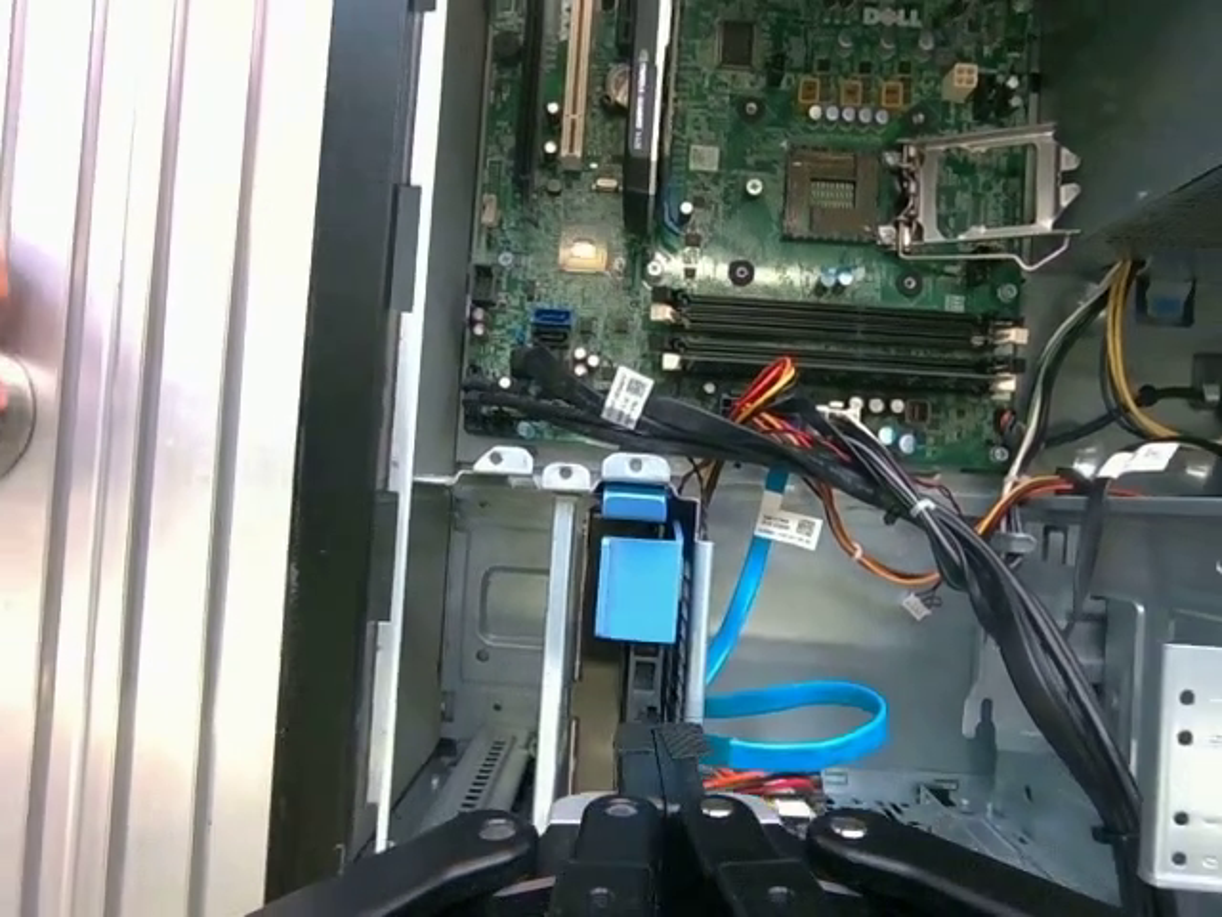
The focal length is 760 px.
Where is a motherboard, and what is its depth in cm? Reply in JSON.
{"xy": [802, 213], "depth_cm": 33.7}
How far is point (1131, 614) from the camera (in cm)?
25.0
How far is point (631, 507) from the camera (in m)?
0.193
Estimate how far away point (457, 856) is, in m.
0.101
